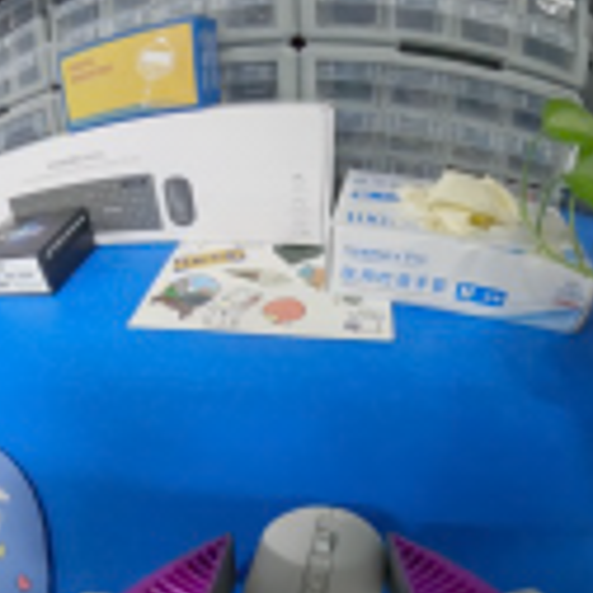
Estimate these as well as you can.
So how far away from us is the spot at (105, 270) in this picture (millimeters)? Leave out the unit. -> 390
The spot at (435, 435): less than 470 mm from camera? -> Yes
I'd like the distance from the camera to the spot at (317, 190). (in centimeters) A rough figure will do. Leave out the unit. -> 36
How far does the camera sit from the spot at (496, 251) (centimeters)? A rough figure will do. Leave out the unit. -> 28
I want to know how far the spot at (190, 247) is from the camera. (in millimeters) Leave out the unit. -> 406
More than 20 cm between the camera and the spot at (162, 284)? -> Yes
